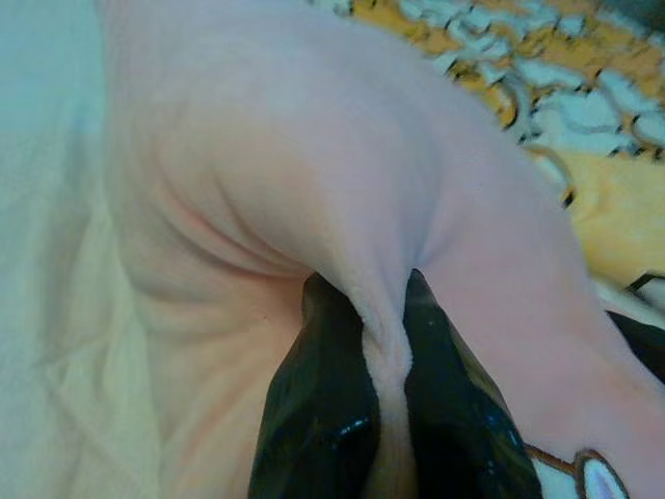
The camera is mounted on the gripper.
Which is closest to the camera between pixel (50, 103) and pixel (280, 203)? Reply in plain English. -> Pixel (280, 203) is in front.
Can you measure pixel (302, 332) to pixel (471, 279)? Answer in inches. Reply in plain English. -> About 3.0 in, straight-line.
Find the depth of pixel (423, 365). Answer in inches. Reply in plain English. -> 2.4 in from the camera.
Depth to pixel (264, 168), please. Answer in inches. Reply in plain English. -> The camera is 3.2 in from pixel (264, 168).
